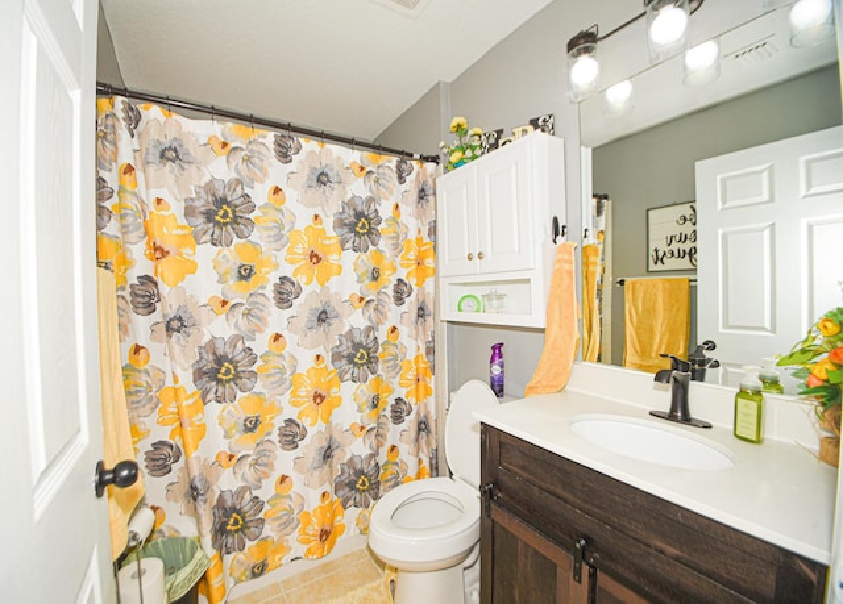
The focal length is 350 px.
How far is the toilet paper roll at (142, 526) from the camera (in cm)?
127.1
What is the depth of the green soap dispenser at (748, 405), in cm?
92.2
